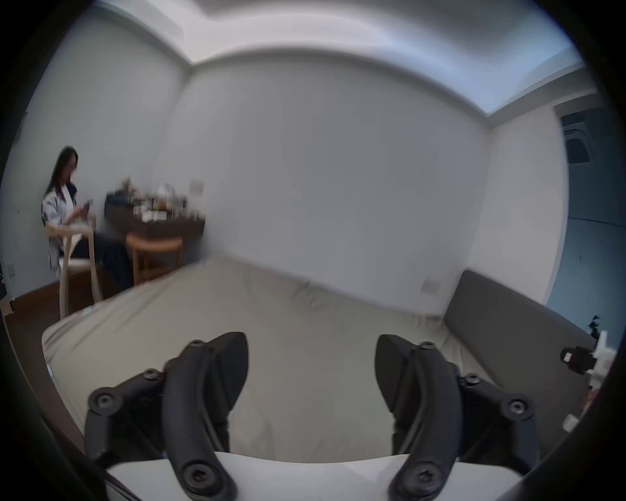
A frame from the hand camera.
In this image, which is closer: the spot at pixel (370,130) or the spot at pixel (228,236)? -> The spot at pixel (370,130).
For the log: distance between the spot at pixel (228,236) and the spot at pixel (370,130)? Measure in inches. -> Best guess: 43.4 in.
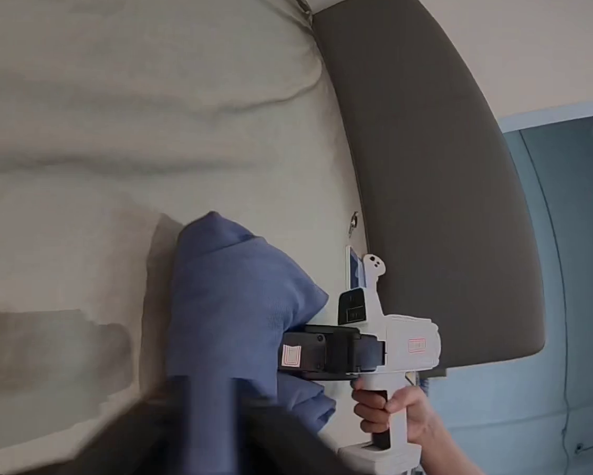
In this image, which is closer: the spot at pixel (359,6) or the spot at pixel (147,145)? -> The spot at pixel (147,145).
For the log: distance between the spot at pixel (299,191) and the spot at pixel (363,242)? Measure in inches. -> Best guess: 17.6 in.
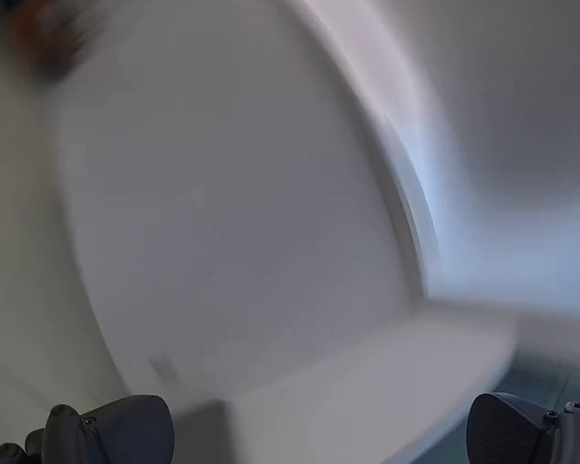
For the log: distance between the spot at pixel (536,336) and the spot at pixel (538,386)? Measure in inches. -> Best guess: 11.7 in.
